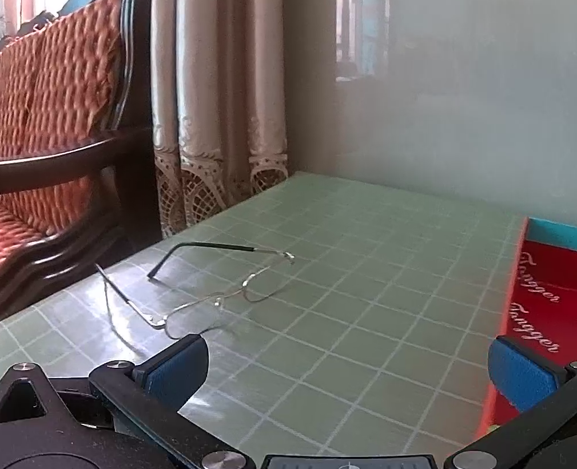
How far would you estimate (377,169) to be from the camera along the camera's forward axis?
24.50 inches

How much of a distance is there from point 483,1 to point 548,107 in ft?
0.529

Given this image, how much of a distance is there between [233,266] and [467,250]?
22.2 centimetres

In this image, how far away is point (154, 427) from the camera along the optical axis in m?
0.072

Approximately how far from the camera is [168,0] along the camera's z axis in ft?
1.796

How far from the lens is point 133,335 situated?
28.9cm

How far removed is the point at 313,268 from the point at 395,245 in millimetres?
91

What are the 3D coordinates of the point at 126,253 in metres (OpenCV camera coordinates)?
(-0.297, 0.033, 0.743)

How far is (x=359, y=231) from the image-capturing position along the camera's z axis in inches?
17.36

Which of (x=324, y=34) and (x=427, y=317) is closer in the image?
(x=427, y=317)

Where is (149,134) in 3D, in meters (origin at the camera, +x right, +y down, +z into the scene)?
(-0.245, -0.171, 0.706)

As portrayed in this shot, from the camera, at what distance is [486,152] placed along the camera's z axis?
1.687 feet

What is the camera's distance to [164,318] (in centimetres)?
30.8

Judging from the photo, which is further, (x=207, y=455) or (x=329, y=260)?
(x=329, y=260)

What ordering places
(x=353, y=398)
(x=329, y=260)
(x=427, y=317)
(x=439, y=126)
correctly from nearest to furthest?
(x=353, y=398) < (x=427, y=317) < (x=329, y=260) < (x=439, y=126)

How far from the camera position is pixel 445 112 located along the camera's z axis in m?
0.532

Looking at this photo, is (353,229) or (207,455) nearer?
(207,455)

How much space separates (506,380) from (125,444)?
10.6 centimetres

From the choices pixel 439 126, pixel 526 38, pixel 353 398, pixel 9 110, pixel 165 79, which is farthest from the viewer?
pixel 9 110

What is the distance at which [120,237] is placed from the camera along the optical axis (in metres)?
0.744

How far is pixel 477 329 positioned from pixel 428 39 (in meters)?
0.407

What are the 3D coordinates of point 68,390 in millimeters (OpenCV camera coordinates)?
(-53, 36, 87)

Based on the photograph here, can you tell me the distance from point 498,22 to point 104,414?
0.562 metres
